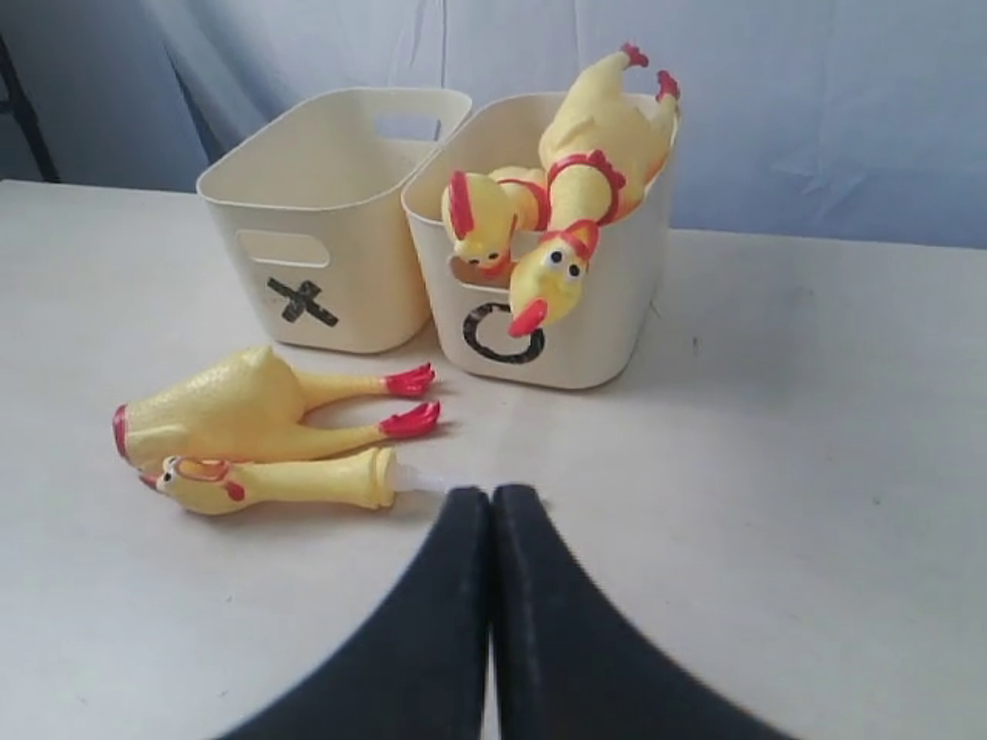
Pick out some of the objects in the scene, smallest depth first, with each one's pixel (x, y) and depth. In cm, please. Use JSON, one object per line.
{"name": "yellow rubber chicken", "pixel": [481, 215], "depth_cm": 39.5}
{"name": "yellow rubber chicken", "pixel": [599, 153], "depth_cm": 47.7}
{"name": "yellow rubber chicken", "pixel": [369, 478], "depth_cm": 48.2}
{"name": "yellow rubber chicken", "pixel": [250, 406], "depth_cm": 51.7}
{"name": "beige plastic bin", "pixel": [589, 347], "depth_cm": 54.7}
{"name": "beige plastic bin", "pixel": [312, 222], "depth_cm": 55.5}

